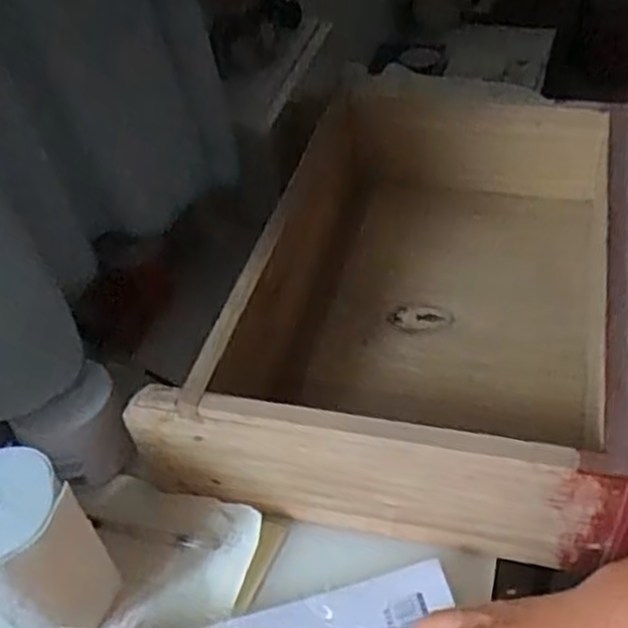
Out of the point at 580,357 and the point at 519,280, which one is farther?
the point at 519,280

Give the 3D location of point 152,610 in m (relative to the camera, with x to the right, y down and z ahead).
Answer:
(-0.110, 0.203, 0.511)

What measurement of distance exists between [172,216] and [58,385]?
19.1 centimetres

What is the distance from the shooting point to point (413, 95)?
0.76 meters

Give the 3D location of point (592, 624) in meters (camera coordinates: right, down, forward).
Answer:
(0.139, 0.155, 0.360)

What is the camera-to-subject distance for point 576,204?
2.494ft

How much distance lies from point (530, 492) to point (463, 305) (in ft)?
0.82

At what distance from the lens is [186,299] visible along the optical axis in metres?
0.70

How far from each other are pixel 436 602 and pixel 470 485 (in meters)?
0.08

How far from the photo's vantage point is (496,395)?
0.60m

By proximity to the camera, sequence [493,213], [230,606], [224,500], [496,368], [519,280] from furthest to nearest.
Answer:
[493,213], [519,280], [496,368], [224,500], [230,606]

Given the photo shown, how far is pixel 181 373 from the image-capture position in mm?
683

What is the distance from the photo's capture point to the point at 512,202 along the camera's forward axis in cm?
77.2

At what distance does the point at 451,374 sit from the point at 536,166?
0.27 meters

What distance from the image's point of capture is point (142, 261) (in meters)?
0.67

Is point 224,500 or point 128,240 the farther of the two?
point 128,240

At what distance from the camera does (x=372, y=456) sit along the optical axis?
472 mm

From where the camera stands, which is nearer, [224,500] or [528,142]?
[224,500]

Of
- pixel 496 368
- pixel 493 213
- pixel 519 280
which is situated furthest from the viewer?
pixel 493 213

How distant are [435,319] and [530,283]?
0.322 feet

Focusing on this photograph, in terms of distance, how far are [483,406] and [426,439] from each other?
16.5 centimetres

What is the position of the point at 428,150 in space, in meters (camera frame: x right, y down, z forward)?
(0.120, -0.170, 0.779)

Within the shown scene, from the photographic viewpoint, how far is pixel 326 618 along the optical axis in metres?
0.47
